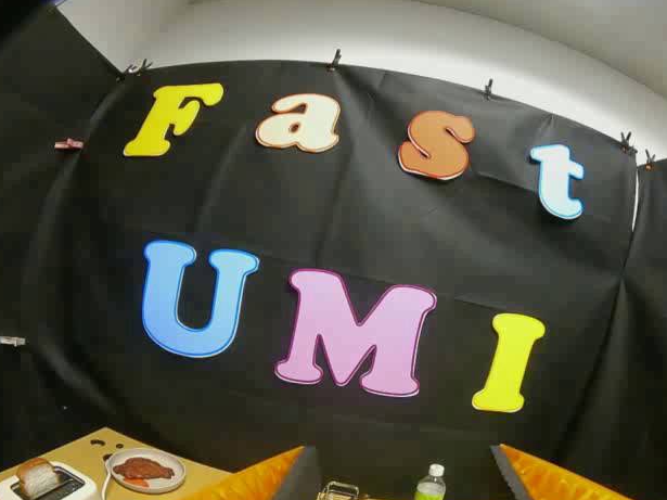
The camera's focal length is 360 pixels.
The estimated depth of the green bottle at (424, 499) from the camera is 502 millimeters.
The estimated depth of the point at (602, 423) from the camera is 649 millimeters.
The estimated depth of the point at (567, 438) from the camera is 698 millimeters.
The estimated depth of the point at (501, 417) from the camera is 729 millimeters.
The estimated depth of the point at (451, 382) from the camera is 759 millimeters.
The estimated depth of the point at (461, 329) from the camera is 788 millimeters.
